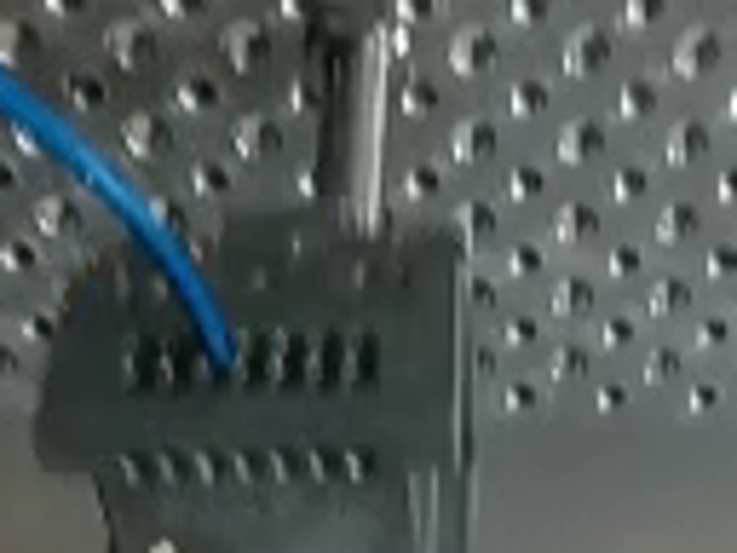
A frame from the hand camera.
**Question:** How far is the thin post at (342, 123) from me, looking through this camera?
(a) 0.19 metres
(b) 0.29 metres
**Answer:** (b) 0.29 metres

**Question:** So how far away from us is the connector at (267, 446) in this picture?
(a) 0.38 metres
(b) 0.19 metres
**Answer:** (b) 0.19 metres

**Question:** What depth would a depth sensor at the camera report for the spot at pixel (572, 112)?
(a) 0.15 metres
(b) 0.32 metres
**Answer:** (b) 0.32 metres

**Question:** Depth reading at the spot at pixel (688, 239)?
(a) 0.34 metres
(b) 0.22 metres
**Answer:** (a) 0.34 metres

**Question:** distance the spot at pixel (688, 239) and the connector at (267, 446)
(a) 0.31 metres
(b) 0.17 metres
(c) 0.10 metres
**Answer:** (b) 0.17 metres

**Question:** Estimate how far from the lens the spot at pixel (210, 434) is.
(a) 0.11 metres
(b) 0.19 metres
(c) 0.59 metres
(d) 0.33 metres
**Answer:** (b) 0.19 metres

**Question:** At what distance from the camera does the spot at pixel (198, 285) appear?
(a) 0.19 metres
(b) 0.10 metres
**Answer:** (a) 0.19 metres

